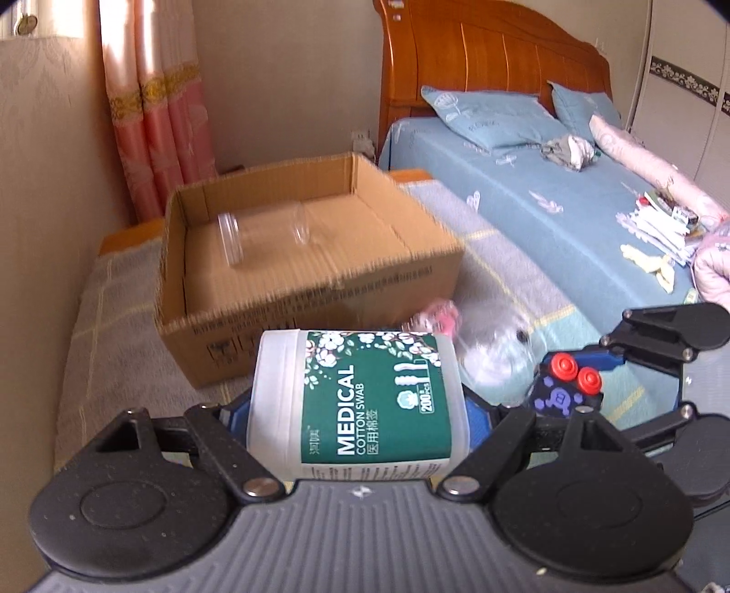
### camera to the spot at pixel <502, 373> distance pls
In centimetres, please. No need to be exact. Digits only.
28

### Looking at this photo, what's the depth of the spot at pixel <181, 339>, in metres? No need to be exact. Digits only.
0.21

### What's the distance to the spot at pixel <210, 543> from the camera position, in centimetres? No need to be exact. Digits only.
4

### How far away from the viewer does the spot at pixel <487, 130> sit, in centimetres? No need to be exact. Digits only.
103

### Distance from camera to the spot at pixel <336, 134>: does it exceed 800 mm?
yes

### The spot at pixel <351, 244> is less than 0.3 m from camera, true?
no

